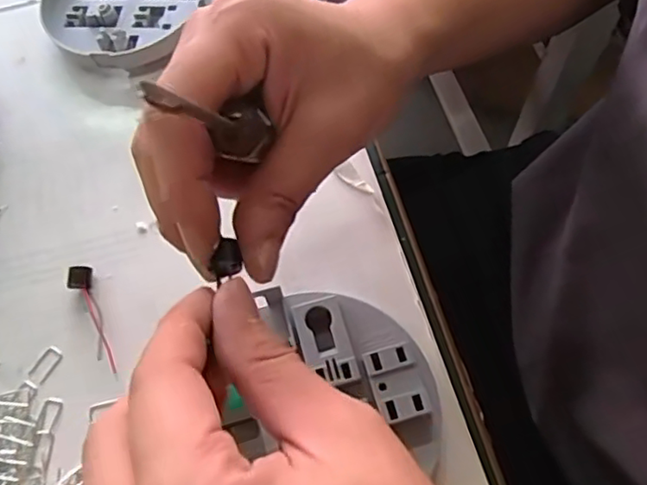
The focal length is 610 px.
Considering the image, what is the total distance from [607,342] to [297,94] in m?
0.224

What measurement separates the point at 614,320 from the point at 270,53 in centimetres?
23.3

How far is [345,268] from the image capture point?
30.4 cm

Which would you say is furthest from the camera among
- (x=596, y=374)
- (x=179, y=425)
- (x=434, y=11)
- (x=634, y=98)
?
(x=596, y=374)

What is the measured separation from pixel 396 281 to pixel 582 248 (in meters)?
0.116

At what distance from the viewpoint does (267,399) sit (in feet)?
0.568

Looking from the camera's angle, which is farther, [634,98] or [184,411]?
[634,98]

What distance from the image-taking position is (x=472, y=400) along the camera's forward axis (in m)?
0.280

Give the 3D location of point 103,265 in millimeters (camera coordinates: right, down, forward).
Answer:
(-112, 11, 306)

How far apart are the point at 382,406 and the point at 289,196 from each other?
0.101 meters

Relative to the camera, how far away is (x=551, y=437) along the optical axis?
0.382 m

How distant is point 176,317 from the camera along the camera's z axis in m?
0.180

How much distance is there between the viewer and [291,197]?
20.9 centimetres

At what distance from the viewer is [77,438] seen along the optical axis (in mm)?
271

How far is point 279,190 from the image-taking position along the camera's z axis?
206mm

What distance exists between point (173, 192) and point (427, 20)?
13.1 centimetres

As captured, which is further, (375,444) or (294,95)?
(294,95)

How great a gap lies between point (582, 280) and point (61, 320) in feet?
0.901

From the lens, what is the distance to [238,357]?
179 millimetres

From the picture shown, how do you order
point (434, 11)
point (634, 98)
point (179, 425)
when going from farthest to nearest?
point (634, 98)
point (434, 11)
point (179, 425)

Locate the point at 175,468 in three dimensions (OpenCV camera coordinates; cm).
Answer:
(-3.2, 4.8, 13.4)

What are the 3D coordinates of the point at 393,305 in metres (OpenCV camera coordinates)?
(0.033, 0.030, 0.295)

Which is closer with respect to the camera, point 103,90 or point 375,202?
point 375,202
